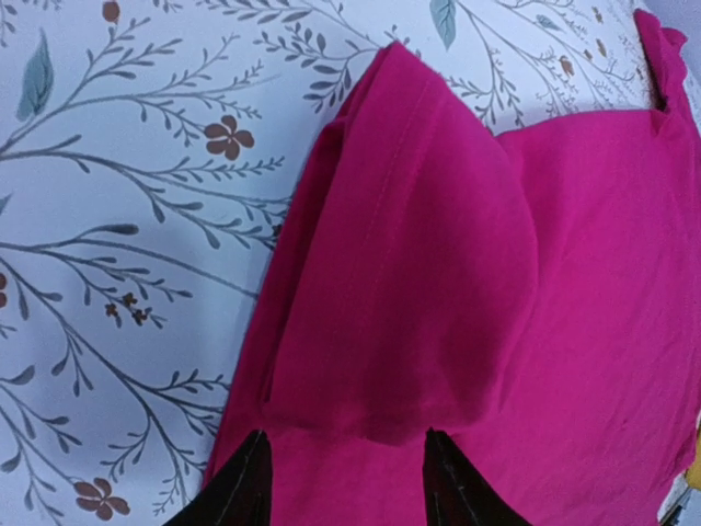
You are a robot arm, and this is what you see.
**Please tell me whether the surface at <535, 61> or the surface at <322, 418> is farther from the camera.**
The surface at <535, 61>.

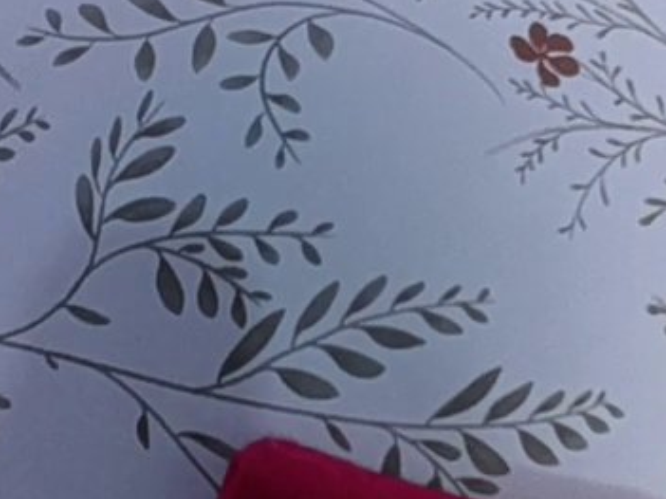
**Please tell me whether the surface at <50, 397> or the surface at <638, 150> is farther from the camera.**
The surface at <638, 150>.

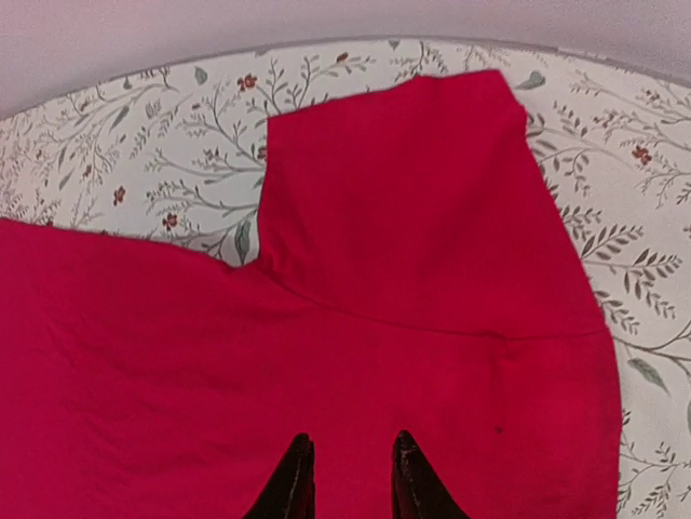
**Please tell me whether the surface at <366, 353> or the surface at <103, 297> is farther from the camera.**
The surface at <103, 297>.

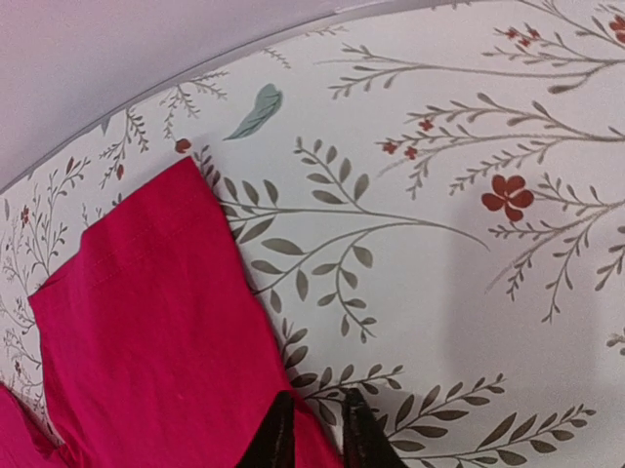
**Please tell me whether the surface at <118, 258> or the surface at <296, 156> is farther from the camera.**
The surface at <118, 258>.

